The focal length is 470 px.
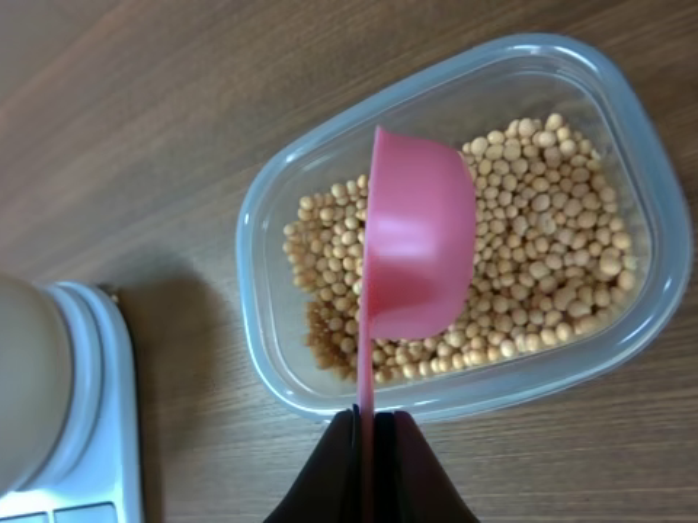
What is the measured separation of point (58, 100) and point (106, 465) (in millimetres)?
355

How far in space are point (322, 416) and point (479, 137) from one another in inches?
5.03

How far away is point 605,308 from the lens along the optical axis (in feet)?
0.521

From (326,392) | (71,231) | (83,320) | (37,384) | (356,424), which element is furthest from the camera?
(71,231)

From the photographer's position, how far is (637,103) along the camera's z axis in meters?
0.132

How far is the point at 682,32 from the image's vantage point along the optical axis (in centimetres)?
19.3

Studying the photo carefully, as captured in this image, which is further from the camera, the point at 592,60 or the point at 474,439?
the point at 474,439

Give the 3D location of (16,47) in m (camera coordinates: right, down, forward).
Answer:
(-0.324, -0.210, 0.474)

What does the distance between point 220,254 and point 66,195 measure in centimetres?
21.1

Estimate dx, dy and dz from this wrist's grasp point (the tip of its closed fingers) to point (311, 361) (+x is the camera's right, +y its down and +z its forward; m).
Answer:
(-0.020, 0.005, 0.097)

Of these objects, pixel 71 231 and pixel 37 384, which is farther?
pixel 71 231

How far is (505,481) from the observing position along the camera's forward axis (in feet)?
0.659

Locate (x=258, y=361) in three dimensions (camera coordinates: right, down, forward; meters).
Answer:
(-0.036, 0.040, 0.190)

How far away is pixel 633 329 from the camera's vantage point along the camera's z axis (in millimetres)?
128

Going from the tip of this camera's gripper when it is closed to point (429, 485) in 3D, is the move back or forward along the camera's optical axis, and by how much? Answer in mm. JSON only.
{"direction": "back", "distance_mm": 32}

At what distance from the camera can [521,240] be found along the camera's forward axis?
190 mm

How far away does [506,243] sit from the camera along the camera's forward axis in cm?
19.3

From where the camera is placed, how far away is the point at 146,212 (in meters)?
0.367

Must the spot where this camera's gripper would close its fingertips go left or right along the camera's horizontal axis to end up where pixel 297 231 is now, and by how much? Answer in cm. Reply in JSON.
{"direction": "left", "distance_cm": 2.8}

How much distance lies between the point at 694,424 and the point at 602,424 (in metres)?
0.032

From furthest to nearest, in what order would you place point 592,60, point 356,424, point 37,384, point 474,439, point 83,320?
1. point 83,320
2. point 37,384
3. point 474,439
4. point 592,60
5. point 356,424

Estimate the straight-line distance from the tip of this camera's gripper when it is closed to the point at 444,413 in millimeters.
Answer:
65

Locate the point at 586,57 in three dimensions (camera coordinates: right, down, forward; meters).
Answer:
(0.074, -0.063, 0.141)

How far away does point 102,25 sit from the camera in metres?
0.452

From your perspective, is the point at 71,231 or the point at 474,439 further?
the point at 71,231

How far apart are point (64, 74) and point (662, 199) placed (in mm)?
531

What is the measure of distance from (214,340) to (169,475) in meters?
0.091
